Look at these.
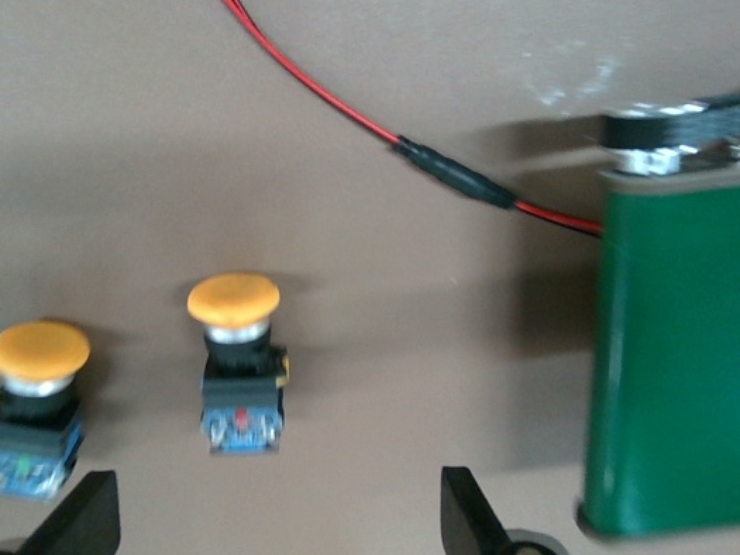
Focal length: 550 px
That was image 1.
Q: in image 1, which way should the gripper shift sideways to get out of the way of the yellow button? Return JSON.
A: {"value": "right"}
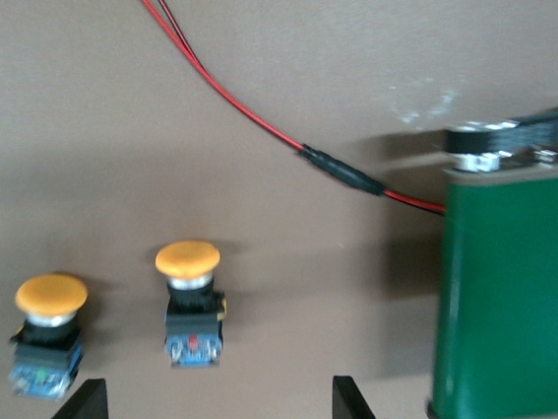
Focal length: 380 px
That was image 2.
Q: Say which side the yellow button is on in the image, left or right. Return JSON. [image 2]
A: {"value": "left"}
